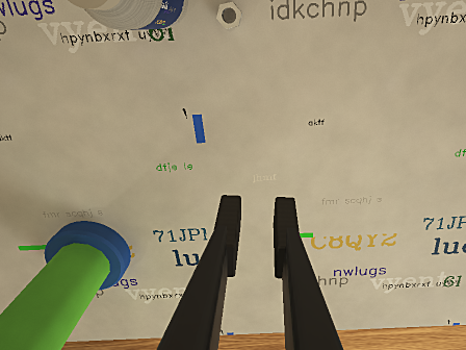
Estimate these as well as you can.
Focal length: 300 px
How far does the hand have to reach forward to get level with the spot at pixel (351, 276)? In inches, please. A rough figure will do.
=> Around 6 inches forward.
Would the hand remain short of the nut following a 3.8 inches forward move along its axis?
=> Yes.
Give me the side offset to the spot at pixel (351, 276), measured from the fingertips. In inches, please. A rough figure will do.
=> 4 inches to the right to line up with the spot at pixel (351, 276).
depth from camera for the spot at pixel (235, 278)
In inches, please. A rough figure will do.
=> Approximately 15 inches.
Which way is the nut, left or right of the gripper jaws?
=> Hmm, left.
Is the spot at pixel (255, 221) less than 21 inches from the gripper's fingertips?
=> Yes.
